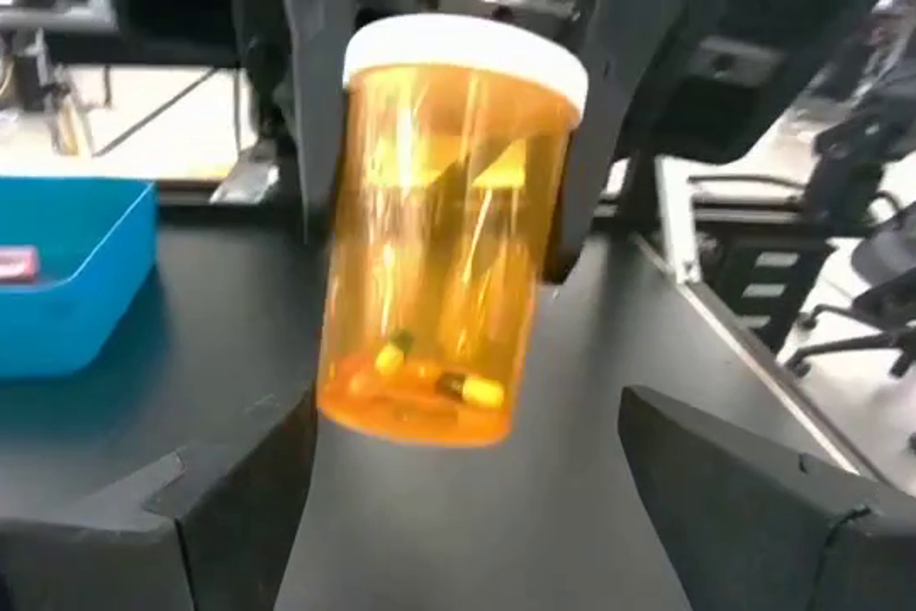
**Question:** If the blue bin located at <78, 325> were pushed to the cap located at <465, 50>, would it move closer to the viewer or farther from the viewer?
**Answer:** closer

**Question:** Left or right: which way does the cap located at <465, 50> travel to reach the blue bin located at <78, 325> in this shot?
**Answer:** left

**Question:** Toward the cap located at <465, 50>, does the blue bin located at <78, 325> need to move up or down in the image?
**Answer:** up

